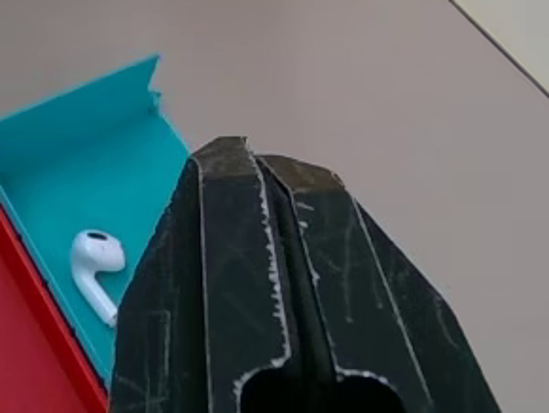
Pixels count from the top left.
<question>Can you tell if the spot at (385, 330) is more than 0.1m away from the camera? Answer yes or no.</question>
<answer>no</answer>
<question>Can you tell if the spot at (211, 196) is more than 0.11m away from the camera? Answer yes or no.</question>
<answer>no</answer>
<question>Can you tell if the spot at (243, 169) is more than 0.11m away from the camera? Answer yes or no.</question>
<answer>no</answer>
